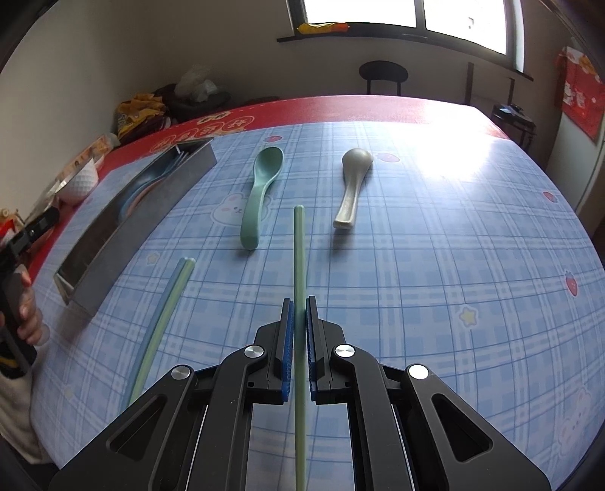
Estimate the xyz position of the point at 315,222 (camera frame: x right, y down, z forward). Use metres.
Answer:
(0.015, -0.025, 0.207)

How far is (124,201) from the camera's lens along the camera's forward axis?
0.854ft

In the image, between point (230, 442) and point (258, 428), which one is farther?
point (258, 428)

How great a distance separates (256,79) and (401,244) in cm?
127.8

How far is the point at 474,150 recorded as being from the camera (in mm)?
260

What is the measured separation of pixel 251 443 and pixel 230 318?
0.294ft

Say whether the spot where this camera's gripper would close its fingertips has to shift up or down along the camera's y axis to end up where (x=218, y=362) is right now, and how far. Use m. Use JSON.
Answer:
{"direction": "down", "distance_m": 0.039}

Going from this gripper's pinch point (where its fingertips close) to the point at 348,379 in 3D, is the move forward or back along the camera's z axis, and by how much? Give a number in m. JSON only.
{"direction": "back", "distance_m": 0.061}

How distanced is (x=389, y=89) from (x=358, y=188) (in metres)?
1.138

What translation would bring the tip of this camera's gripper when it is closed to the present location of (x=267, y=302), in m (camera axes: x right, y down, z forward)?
(-0.023, 0.000, 0.035)

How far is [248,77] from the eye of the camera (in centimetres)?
99.4

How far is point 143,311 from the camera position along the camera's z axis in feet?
0.565

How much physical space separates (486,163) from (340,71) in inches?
41.80

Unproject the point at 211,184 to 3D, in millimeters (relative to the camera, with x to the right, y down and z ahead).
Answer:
(-113, -87, 282)

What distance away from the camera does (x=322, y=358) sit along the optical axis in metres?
0.076

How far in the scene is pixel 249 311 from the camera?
0.529 feet

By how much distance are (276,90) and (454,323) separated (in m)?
1.324

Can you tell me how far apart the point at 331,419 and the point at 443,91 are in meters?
1.490

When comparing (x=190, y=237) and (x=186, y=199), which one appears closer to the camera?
(x=190, y=237)

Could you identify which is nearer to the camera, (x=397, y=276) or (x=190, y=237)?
(x=397, y=276)

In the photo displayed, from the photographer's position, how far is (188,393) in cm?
5.8

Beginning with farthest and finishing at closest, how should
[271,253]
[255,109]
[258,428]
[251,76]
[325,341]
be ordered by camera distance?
[251,76], [255,109], [271,253], [258,428], [325,341]

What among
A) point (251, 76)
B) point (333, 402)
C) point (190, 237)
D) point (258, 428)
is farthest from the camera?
point (251, 76)

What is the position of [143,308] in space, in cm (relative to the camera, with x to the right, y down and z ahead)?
(-14.1, 5.2, 17.5)

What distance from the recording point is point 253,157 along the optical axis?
1.012 ft

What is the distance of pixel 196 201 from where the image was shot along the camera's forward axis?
0.858ft

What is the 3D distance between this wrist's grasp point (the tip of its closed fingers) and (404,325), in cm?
6.9
